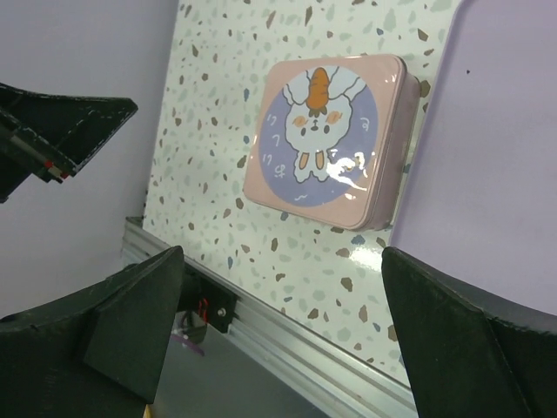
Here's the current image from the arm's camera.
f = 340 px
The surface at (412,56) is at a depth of 382 millimeters.
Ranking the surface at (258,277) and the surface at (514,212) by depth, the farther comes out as the surface at (258,277).
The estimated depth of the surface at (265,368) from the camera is 508 millimeters.
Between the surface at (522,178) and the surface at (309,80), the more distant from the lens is the surface at (309,80).
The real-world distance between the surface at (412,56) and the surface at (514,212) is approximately 201 millimeters.
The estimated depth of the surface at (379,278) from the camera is 402 millimeters.
